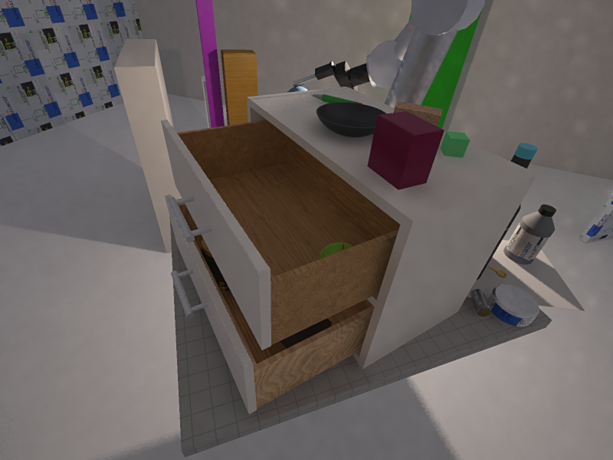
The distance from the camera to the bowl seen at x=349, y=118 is 55.7 cm.
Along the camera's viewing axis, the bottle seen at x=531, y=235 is 72.1 cm out.
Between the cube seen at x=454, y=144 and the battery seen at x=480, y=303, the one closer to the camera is the cube.
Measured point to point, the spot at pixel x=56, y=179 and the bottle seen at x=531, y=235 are 268.7 cm apart.
